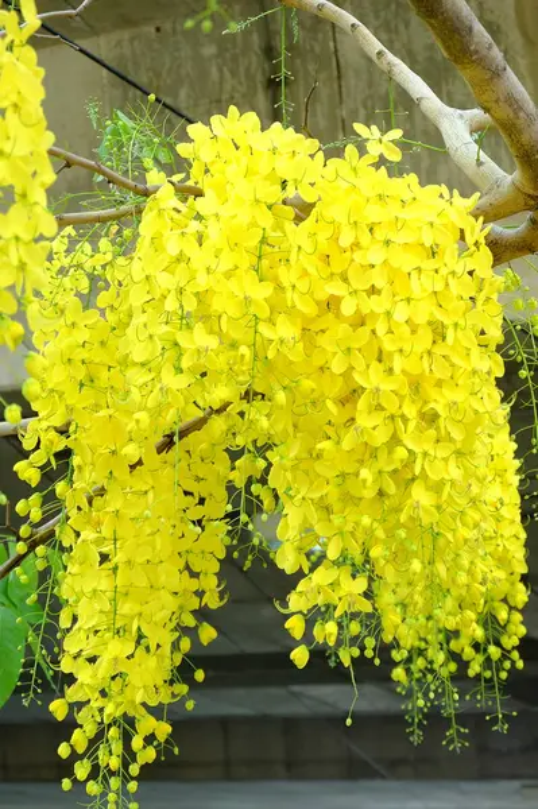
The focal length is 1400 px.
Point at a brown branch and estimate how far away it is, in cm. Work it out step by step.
Pixel: (119, 177)
Endpoints: (49, 153), (202, 196)
Size in pixels = √((202 − 49)² + (196 − 153)²) = 159 px
Actual size ≈ 17.0 cm
Distance from the camera = focal length × actual size ÷ size in pixels = 1400 × 17.0 ÷ 159 = 149.7 cm
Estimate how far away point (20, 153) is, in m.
1.087
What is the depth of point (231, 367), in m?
1.366
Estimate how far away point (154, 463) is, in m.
1.428
